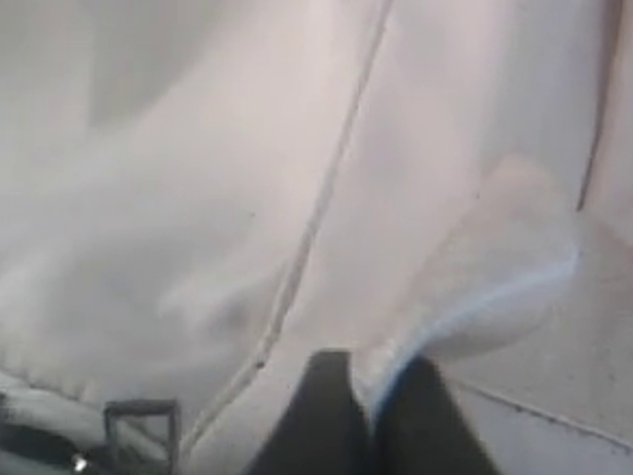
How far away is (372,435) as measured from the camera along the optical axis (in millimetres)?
99

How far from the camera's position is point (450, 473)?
0.299ft

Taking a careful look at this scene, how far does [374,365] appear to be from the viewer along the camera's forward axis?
112 millimetres

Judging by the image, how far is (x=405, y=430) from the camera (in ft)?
0.32
